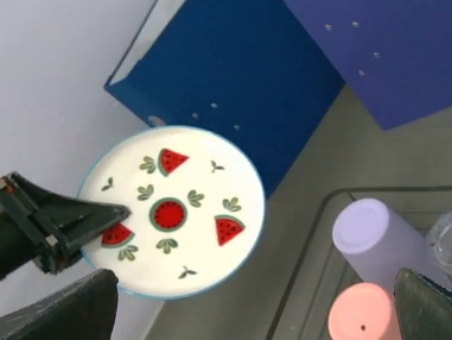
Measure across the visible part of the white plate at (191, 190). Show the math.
Actual size ≈ 19.8 cm
Edge pixels: (168, 126), (178, 297)
Size in the image = √((178 - 168)² + (297 - 126)²) = 171 px
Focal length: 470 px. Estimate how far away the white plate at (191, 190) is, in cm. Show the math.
Depth = focal length × actual size / size in the image = 470 × 19.8 / 171 = 54.4 cm
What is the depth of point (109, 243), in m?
0.489
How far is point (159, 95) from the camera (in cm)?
67.1
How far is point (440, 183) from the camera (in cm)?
59.9
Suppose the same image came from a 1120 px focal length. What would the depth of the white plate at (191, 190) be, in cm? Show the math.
Depth = focal length × actual size / size in the image = 1120 × 19.8 / 171 = 129.7 cm
